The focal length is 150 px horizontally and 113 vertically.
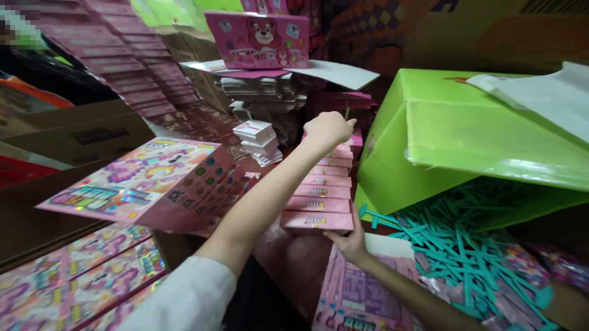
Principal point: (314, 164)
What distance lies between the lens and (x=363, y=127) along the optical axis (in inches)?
23.59

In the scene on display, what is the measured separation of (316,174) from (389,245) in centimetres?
30.6

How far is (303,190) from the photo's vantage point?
31.2 centimetres

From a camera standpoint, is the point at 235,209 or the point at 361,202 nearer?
the point at 235,209

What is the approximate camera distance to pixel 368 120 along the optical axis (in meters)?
0.594

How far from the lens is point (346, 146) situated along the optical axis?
418mm

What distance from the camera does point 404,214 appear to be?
42.6 cm

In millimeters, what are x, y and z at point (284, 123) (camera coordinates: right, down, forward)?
(-112, -204, 550)

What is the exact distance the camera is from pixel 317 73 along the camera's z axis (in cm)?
39.7

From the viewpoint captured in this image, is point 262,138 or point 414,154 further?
point 262,138

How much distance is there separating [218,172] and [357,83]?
1.444ft

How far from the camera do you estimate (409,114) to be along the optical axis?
22.3 centimetres

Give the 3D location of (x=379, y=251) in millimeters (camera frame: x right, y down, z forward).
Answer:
(160, 283, 362)

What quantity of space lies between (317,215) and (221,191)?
0.201 meters

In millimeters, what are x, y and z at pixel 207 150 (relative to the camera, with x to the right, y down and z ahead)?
(-186, -32, 256)

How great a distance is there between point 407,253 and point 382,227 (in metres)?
0.083

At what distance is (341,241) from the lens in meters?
0.286

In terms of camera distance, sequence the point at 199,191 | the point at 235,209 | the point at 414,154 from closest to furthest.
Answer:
the point at 414,154 < the point at 235,209 < the point at 199,191

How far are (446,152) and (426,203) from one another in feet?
1.255

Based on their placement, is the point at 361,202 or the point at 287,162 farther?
the point at 361,202

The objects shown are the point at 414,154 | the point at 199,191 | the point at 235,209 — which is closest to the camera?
the point at 414,154

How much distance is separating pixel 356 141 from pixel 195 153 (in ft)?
1.520

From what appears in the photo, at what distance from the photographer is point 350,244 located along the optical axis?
283 millimetres
